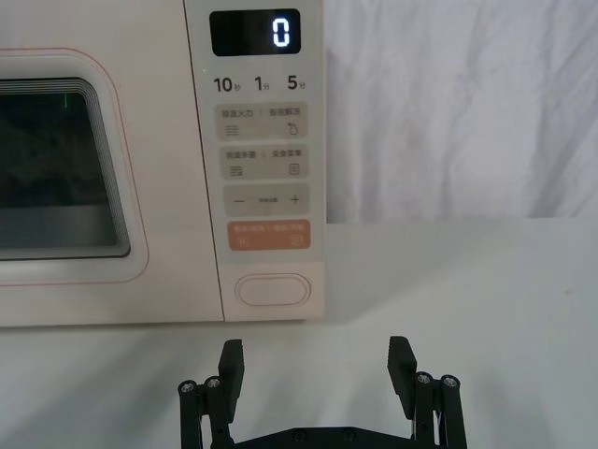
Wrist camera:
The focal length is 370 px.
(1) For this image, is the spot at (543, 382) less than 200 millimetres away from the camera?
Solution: No
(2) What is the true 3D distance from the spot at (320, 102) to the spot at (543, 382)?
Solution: That's roughly 239 millimetres.
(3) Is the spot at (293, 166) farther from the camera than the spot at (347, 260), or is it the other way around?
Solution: My answer is the spot at (347, 260).
